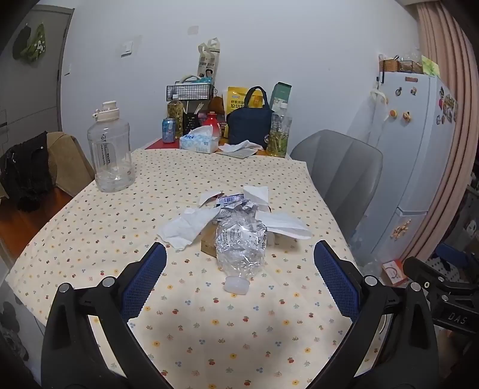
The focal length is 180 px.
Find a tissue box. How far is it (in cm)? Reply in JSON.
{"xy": [197, 142], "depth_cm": 67.1}
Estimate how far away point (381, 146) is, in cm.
94.1
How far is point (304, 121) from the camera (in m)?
1.081
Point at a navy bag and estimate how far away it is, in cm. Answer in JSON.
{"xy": [248, 123], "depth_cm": 77.2}
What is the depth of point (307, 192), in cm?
50.4
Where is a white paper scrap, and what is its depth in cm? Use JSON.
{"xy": [280, 223], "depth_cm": 27.1}
